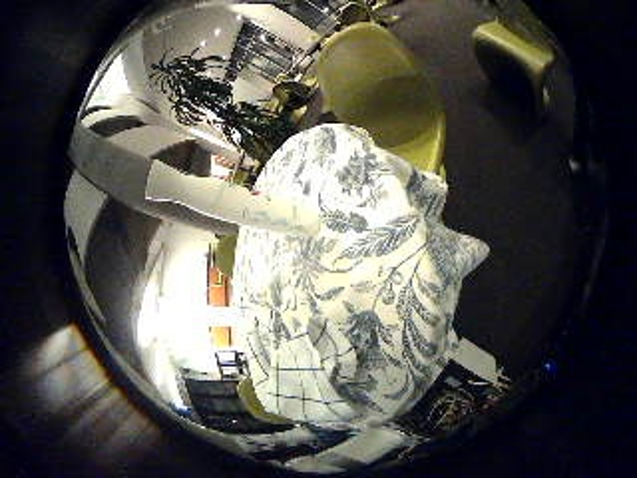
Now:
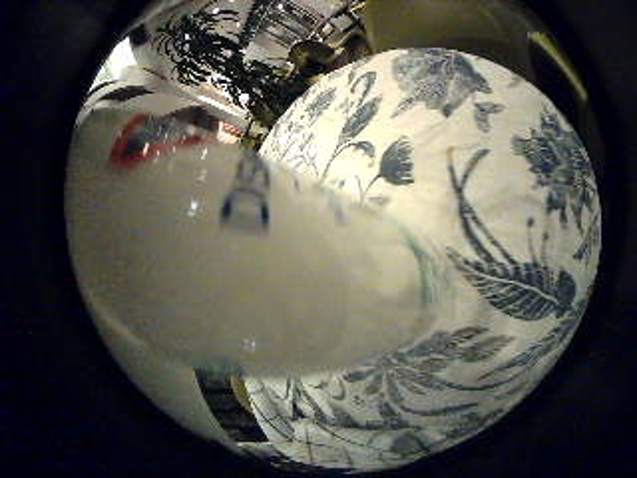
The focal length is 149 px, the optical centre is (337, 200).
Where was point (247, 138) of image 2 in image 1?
[240, 170]
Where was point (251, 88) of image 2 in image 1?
[243, 128]
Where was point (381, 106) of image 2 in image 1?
[306, 164]
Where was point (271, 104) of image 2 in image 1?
[260, 141]
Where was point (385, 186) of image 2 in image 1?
[303, 197]
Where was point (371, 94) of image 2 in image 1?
[304, 157]
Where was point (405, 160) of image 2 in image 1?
[309, 187]
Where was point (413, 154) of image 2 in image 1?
[311, 184]
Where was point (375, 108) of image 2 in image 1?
[304, 165]
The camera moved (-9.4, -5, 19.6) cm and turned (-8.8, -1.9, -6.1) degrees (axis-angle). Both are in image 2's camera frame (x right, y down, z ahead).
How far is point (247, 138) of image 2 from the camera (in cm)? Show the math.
Same point in image 1: (240, 170)
Lens distortion: too large to triangulate
Depth ~ 249.4 cm
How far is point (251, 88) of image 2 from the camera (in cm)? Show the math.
Same point in image 1: (243, 128)
Lens distortion: too large to triangulate
Depth ~ 110.1 cm
